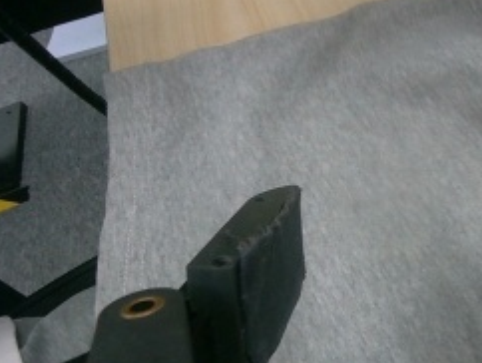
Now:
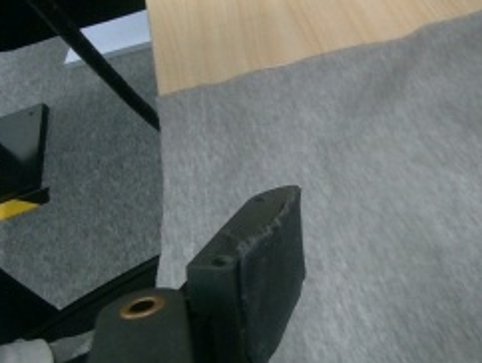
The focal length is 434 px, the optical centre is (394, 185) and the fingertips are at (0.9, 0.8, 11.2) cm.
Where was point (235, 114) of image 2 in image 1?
[178, 89]
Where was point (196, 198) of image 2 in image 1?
[139, 166]
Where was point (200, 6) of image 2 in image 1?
out of view
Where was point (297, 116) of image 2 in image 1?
[236, 90]
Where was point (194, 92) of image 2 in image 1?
[139, 69]
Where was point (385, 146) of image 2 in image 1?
[316, 115]
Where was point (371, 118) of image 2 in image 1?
[304, 90]
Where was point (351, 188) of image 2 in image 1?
[283, 155]
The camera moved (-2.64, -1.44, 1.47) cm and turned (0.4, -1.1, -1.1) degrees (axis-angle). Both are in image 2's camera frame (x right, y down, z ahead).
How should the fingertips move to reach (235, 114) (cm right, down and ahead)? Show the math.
Match in image 1: (178, 89)
Lens distortion: small
With the camera's turn undone = (178, 89) rotated by (-0.4, 1.1, 1.1) degrees = (190, 89)
Parallax in x = 190 - 235 = -45 px
Pixels from centre = 190 - 394 = -204 px
Depth = (focal length * move right - pixels from centre * move ahead) / parallax = (434 * (-2.64) - (-204) * 1.47) / (-45) = (-1145.76 - (-299.88)) / (-45) = -845.88 / (-45) = 18.8 cm
Right of the camera = (x - centre x) * depth / focal length = (235 - 394) * 18.8 / 434 = -6.9 cm
Down from the camera = (y - centre y) * depth / focal length = (114 - 185) * 18.8 / 434 = -3.1 cm
Offset = (right, down, depth) - fingertips = (-6.9, -3.1, 18.8) - (0.9, 0.8, 11.2) = (-7.8, -3.9, 7.6) cm
Between the fingers? no
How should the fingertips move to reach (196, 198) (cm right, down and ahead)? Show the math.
Match in image 1: (139, 166)
Lens distortion: small
With the camera's turn undone = (139, 166) rotated by (-0.4, 1.1, 1.1) degrees = (151, 164)
Parallax in x = 151 - 196 = -45 px
Pixels from centre = 151 - 394 = -243 px
Depth = (focal length * move right - pixels from centre * move ahead) / parallax = (434 * (-2.64) - (-243) * 1.47) / (-45) = (-1145.76 - (-357.21)) / (-45) = -788.55 / (-45) = 17.5 cm
Right of the camera = (x - centre x) * depth / focal length = (196 - 394) * 17.5 / 434 = -8.0 cm
Down from the camera = (y - centre y) * depth / focal length = (198 - 185) * 17.5 / 434 = 0.5 cm
Offset = (right, down, depth) - fingertips = (-8.0, 0.5, 17.5) - (0.9, 0.8, 11.2) = (-8.9, -0.3, 6.3) cm
Between the fingers? no
